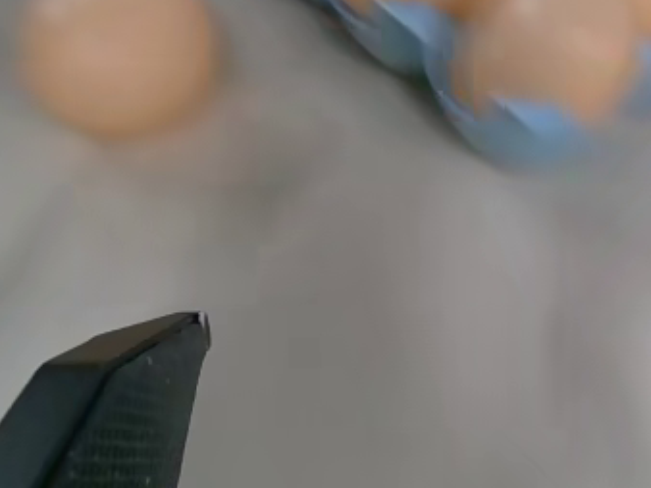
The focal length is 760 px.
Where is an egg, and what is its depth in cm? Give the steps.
Position in the image: (120, 49)
Edge pixels: (20, 53), (218, 53)
Span in pixels = 218 - 20 = 198 px
Physical span: about 4.8 cm
Distance = focal length * physical span / span in pixels = 760 * 4.8 / 198 = 18.4 cm
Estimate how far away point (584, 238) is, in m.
0.192
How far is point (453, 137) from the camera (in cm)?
21.6
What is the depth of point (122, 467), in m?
0.074
